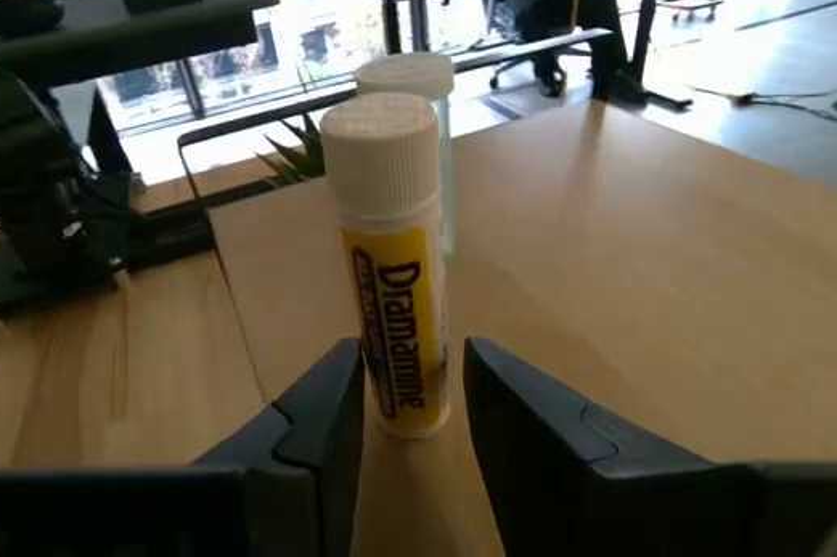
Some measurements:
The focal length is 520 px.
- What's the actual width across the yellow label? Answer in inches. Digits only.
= 0.6
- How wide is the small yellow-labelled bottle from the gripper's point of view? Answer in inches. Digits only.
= 0.6
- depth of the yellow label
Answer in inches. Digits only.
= 3.3
